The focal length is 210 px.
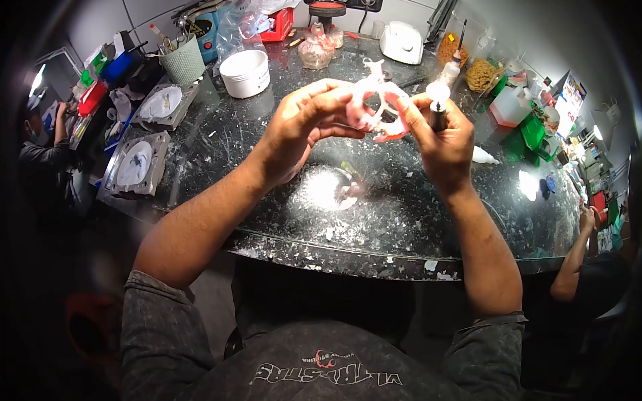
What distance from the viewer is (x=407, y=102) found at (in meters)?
0.195

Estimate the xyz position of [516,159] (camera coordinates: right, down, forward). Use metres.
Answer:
(0.482, -0.097, 0.336)

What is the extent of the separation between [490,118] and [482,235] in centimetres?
39.1

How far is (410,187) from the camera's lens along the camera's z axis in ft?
0.968

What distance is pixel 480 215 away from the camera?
0.197 metres

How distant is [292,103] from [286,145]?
0.050 metres

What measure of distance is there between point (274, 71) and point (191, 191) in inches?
11.74

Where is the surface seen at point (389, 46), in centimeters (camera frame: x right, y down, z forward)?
(16.5, -37.5, 38.8)

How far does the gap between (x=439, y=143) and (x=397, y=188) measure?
11.4cm

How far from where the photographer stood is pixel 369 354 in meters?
0.256

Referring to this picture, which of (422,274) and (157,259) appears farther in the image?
(422,274)

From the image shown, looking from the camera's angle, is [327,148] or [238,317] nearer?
[327,148]

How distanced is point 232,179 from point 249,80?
0.722 feet

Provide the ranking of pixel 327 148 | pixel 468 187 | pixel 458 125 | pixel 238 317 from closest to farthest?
1. pixel 458 125
2. pixel 468 187
3. pixel 327 148
4. pixel 238 317

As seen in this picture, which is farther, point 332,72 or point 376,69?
point 332,72

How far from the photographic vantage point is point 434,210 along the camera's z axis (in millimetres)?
285

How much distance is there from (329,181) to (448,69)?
379mm

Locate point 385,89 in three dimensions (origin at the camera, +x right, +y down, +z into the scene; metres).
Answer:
(0.070, -0.122, 0.198)

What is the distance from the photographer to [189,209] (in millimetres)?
201

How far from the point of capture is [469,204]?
0.654 feet

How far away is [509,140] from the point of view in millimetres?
359

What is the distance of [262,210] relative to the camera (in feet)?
0.901

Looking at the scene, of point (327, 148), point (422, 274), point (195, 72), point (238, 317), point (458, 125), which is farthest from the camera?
point (238, 317)
